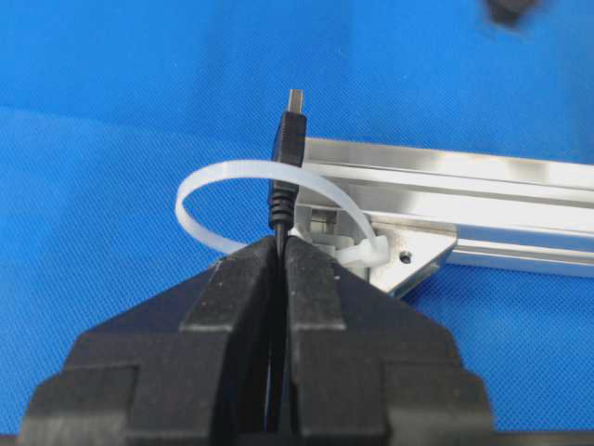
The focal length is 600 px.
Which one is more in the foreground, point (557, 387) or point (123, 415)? point (123, 415)
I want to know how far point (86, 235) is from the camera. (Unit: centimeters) 22.0cm
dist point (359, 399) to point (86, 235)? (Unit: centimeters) 17.3cm
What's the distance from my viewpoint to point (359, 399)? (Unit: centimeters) 7.0cm
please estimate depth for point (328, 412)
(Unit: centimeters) 6.8cm
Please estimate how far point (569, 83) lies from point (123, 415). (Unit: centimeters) 25.4cm
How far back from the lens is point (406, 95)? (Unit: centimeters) 25.6cm
